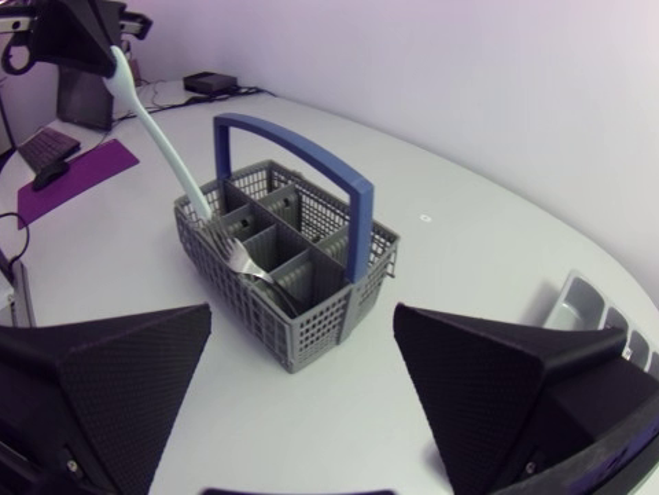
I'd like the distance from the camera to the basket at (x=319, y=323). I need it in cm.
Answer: That's 27.0 cm.
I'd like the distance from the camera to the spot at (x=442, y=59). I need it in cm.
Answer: That's 59.2 cm.
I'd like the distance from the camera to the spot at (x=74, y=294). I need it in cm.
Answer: That's 34.9 cm.
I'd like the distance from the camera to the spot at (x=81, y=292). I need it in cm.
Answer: That's 35.6 cm.
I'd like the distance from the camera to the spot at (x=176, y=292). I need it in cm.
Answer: That's 38.2 cm.
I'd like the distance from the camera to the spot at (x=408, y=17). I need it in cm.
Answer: That's 57.6 cm.
